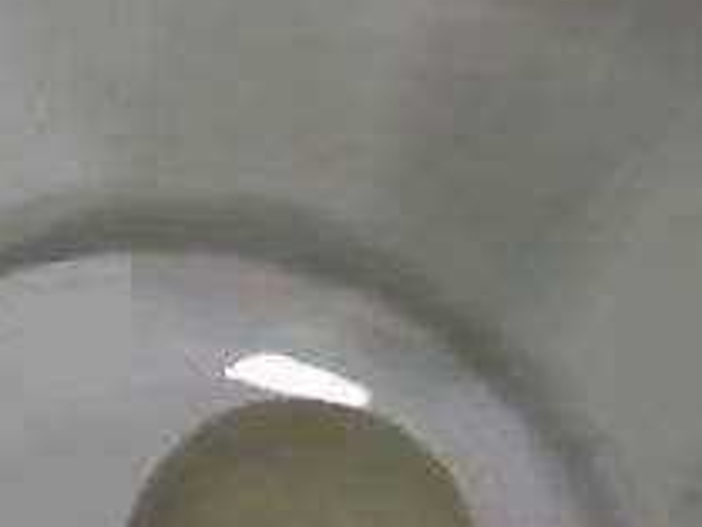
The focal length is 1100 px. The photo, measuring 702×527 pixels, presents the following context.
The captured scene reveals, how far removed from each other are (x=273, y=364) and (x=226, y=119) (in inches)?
3.43

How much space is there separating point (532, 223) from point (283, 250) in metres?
0.093

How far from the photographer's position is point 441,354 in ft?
1.235

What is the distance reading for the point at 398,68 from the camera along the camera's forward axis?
0.399 metres

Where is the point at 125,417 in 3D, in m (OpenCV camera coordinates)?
(-0.075, 0.051, 0.358)

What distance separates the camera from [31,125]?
0.367m

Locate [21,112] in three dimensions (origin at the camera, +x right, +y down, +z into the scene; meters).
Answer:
(-0.112, -0.051, 0.366)

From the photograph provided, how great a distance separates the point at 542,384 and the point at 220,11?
0.176 metres

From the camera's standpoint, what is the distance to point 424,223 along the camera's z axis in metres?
0.398

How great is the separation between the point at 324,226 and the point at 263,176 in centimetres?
2.8

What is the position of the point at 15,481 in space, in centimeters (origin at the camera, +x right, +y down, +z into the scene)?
(-11.1, 7.2, 34.9)

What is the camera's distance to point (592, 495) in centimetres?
40.9

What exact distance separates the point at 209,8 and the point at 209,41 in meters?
0.012

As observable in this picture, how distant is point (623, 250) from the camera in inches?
16.40

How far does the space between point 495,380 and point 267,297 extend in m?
0.094

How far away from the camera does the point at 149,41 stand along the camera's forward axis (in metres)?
0.378

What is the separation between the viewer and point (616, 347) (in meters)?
0.414

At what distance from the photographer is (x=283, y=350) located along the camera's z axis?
1.200 feet
